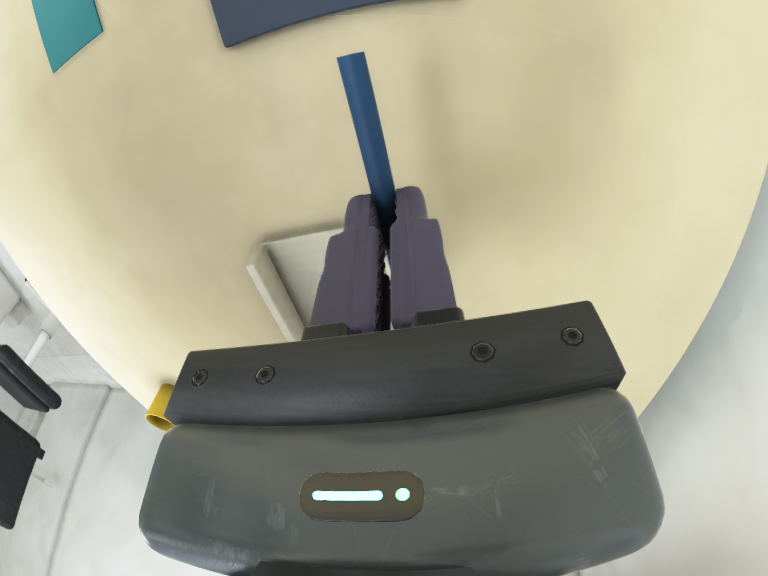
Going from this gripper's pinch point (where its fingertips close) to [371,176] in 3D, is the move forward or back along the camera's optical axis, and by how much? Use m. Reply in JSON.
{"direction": "back", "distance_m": 0.020}

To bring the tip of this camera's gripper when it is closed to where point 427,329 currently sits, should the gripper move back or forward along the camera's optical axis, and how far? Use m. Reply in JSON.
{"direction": "back", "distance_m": 0.082}

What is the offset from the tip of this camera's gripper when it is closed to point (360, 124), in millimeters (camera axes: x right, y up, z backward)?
(-11, 28, 34)

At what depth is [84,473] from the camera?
1.640m

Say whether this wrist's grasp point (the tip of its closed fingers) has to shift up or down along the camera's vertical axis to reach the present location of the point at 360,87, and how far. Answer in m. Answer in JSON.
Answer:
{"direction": "up", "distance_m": 0.039}

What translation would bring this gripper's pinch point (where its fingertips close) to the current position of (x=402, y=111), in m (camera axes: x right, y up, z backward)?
(0.009, 0.077, -0.043)

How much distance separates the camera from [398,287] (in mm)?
95

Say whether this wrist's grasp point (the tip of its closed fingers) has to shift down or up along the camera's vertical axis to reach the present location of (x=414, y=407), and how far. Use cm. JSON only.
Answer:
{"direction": "down", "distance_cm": 5.0}

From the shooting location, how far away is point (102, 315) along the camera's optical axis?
12.65 inches

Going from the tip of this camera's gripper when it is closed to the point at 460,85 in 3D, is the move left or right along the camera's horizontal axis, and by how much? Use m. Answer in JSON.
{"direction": "right", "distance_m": 0.043}

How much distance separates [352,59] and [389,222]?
0.067m

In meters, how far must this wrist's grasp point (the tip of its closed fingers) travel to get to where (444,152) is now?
0.090

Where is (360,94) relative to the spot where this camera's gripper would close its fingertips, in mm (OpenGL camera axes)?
(-11, 37, 42)

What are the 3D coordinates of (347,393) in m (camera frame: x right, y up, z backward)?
(-0.007, -0.019, -0.061)

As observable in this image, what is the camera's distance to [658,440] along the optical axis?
1.935 ft

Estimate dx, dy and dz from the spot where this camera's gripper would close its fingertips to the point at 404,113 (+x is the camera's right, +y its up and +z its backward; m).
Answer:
(0.010, 0.076, -0.044)

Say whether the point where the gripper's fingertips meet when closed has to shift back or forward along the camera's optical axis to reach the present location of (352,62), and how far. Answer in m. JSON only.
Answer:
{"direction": "back", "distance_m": 0.050}

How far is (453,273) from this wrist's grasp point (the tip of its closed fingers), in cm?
14.0
